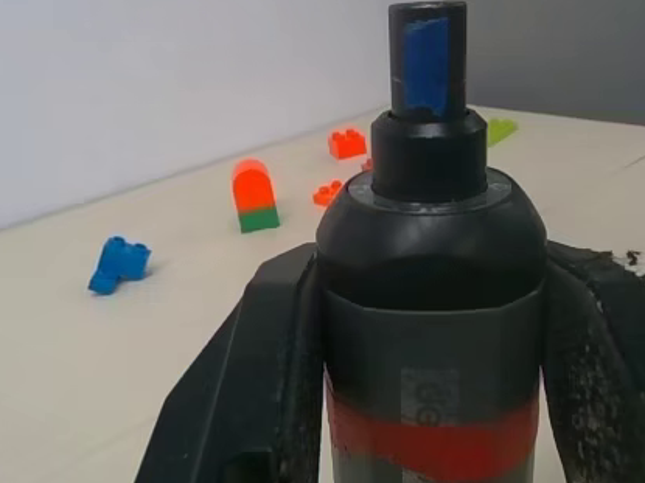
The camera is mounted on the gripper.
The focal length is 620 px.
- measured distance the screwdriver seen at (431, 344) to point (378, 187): 2.2 centimeters
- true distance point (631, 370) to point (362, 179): 4.4 centimeters
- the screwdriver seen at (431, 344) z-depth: 7.8 centimeters
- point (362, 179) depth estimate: 9.0 centimeters
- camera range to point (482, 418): 8.2 centimeters
